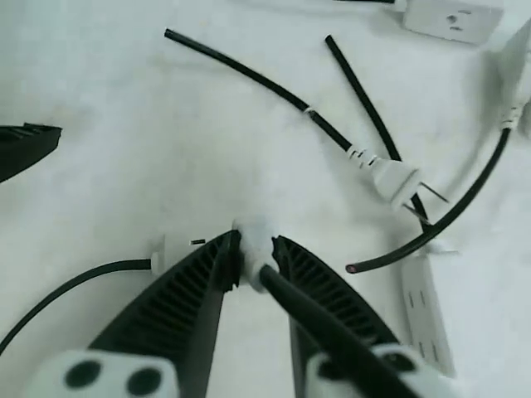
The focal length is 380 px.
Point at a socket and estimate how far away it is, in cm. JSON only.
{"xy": [450, 20], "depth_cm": 21.0}
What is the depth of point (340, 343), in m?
0.08
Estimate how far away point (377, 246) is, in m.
0.19
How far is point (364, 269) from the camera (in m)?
0.18
